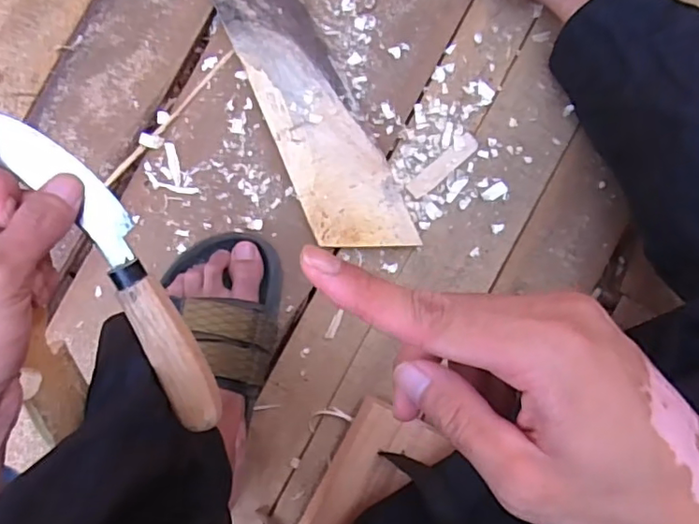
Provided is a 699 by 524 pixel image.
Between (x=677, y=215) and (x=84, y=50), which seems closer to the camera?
(x=677, y=215)

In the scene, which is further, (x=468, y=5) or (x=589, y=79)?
(x=468, y=5)

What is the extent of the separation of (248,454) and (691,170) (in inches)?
17.16

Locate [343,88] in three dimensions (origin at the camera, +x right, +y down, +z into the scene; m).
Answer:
(-0.005, -0.157, 0.532)

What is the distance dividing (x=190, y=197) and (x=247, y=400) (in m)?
0.19

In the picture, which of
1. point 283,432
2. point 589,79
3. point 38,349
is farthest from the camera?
point 283,432

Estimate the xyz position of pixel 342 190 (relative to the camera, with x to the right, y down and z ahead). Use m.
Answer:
(-0.007, -0.064, 0.528)

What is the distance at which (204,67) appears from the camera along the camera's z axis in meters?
0.53

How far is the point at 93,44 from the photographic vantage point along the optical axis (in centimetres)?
51.6

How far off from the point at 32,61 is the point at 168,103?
0.12 m

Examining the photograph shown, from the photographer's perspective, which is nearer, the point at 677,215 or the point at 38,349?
the point at 38,349

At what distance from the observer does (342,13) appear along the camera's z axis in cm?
54.7

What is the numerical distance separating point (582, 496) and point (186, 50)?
484 mm

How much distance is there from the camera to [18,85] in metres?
0.51

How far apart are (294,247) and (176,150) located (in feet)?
0.45

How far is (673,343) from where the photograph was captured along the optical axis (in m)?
0.41

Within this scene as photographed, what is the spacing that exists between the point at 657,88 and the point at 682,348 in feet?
0.63

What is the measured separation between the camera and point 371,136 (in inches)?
21.01

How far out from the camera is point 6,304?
24.1cm

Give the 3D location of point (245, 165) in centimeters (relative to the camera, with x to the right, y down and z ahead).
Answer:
(-9.5, -8.9, 53.9)

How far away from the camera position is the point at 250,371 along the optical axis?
18.78 inches

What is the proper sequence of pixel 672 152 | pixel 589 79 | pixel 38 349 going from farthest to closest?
pixel 589 79, pixel 672 152, pixel 38 349

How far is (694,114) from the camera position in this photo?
0.42m
